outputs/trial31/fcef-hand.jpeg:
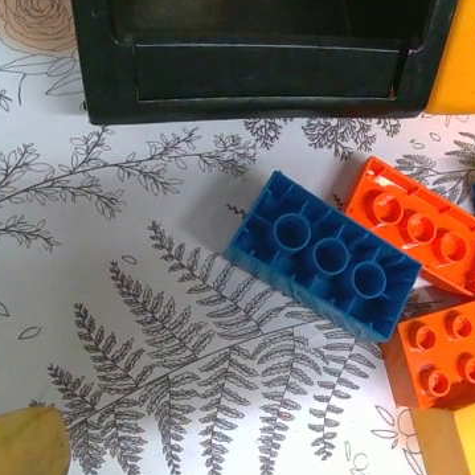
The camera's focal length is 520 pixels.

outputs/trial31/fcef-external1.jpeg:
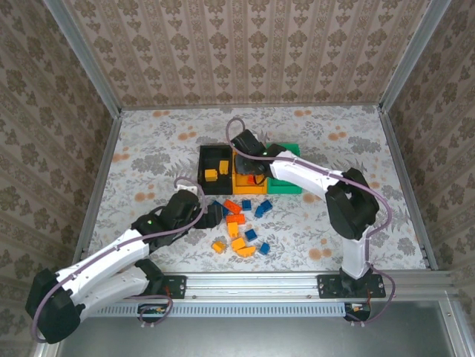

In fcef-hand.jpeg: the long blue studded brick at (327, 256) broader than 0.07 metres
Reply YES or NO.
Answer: NO
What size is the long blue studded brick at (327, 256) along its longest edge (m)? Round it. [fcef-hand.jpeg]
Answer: close to 0.06 metres
